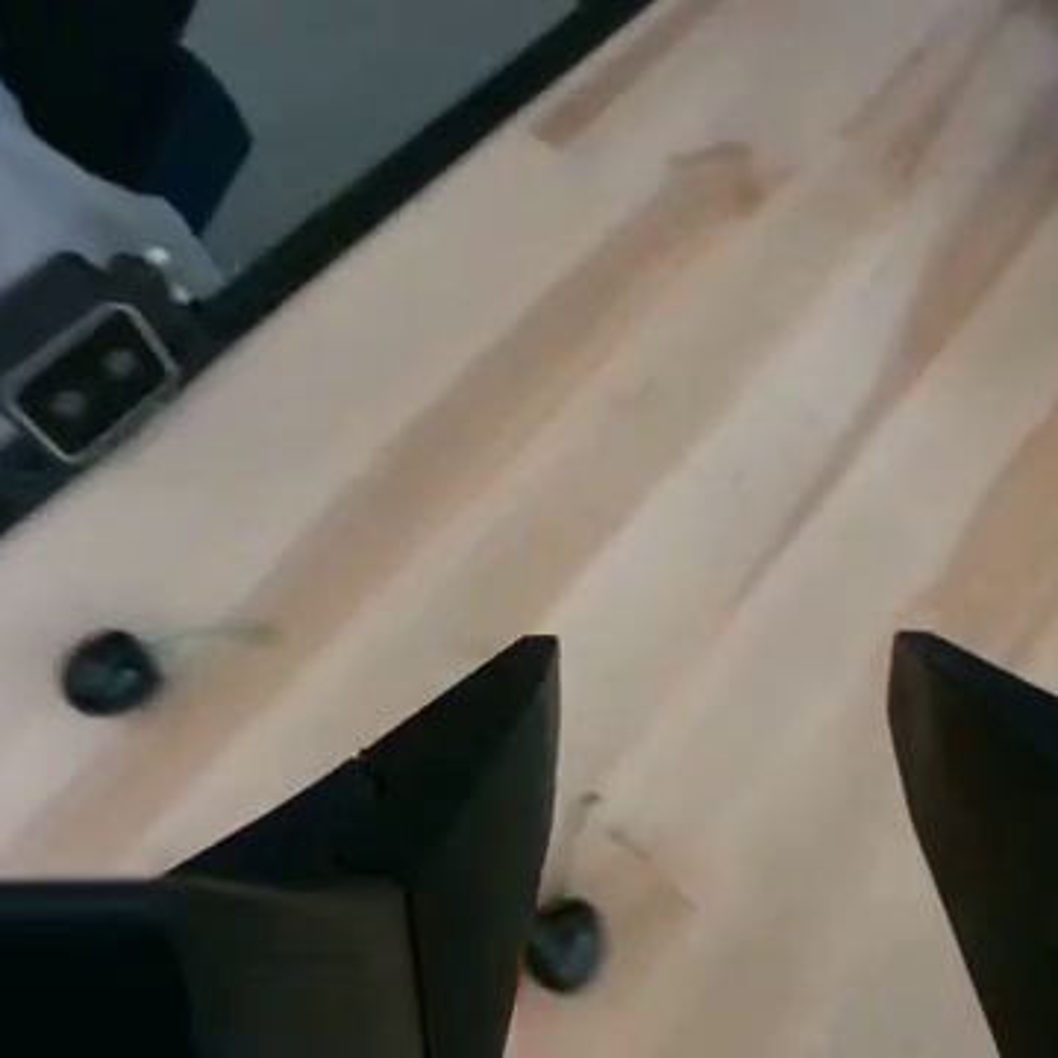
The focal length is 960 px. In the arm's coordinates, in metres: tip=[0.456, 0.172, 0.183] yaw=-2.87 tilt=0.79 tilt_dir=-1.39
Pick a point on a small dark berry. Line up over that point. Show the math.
Small dark berry: pixel (565, 941)
Going straight down, the gripper lands at: (629, 852)
Offset right in the image ≈ -0.017 m
Offset up in the image ≈ -0.024 m
Image right, in the arm's axes = (cos(yaw), sin(yaw)) = (cos(-2.87), sin(-2.87)) = (-0.963, -0.268)
Image up, in the arm's axes = (-sin(yaw), cos(yaw)) = (0.268, -0.963)
Move = offset right × image right + offset up × image up = -0.017 × (-0.963, -0.268) + (-0.024) × (0.268, -0.963) = (0.010, 0.028) m
New position = tip + move = (0.456, 0.172) + (0.010, 0.028) = (0.466, 0.200) m
Distance to move = √(0.010² + 0.028²) = 0.030 m
Lined up to begin with (within 0.02 m)? 0.030 ≥ 0.02, so no
